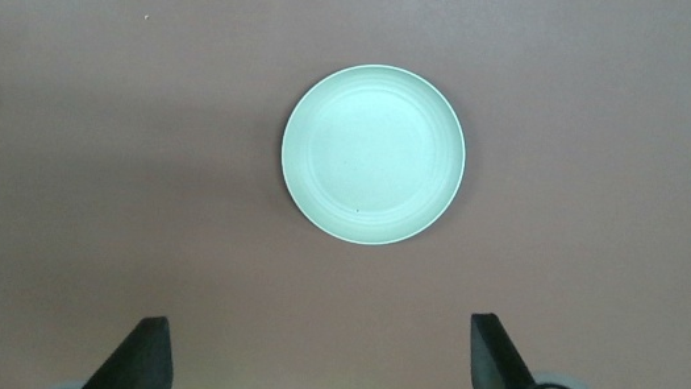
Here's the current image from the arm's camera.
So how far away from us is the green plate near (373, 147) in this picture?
640 millimeters.
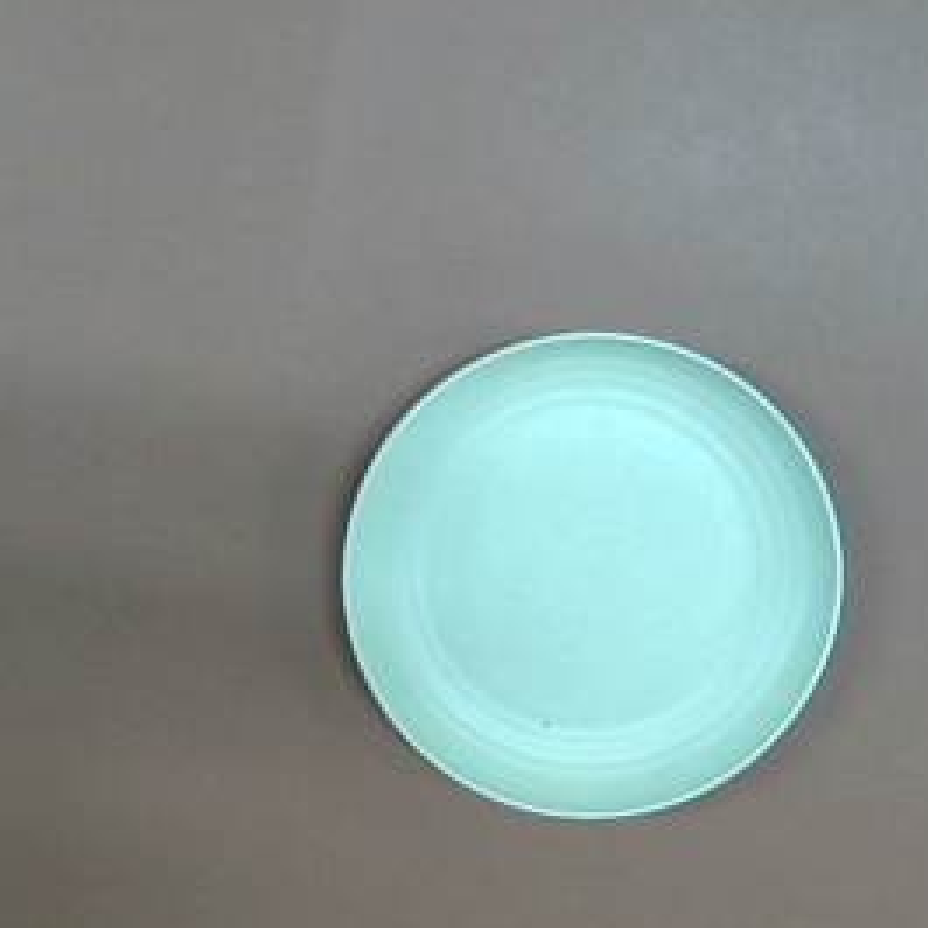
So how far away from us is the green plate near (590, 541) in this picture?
625 millimeters.
